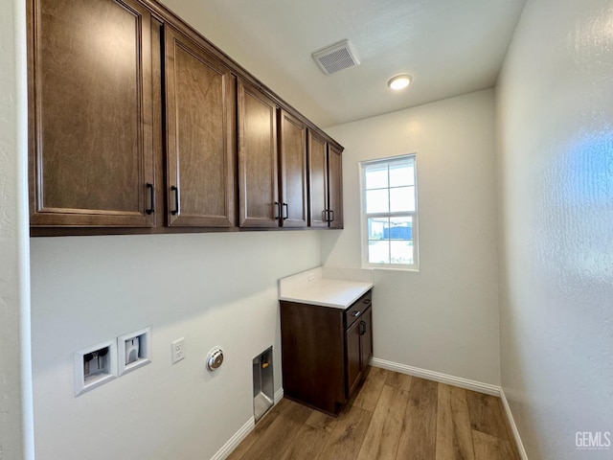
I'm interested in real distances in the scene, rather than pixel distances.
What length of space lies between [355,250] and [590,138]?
6.78ft

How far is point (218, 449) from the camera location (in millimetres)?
1605

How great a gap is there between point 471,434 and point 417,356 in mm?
728

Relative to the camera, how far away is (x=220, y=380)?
5.39 feet

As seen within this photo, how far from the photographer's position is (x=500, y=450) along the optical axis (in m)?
1.63

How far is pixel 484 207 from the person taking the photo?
85.9 inches

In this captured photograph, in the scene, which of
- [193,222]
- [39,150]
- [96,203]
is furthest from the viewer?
[193,222]

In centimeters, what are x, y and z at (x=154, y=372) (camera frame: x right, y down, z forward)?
(-78, 73, 128)

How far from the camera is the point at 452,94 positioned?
2.24 metres

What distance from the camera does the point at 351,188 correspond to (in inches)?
110

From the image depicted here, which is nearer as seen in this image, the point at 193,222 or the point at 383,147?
the point at 193,222

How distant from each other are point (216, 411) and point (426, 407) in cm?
165

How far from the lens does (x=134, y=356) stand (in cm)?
122

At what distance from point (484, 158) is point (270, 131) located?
1875mm

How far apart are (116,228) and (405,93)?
93.7 inches

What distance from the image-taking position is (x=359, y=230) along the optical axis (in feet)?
9.03

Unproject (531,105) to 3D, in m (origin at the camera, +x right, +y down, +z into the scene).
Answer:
(1.16, -0.64, 1.29)

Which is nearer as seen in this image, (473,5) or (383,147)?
(473,5)

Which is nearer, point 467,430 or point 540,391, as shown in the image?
point 540,391

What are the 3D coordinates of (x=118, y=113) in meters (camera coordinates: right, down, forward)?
(-0.67, -0.41, 0.88)

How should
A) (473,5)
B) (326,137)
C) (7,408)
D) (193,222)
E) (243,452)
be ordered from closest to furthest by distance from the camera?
(7,408) < (193,222) < (473,5) < (243,452) < (326,137)

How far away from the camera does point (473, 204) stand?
222cm

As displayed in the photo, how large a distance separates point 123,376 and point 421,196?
8.43 ft
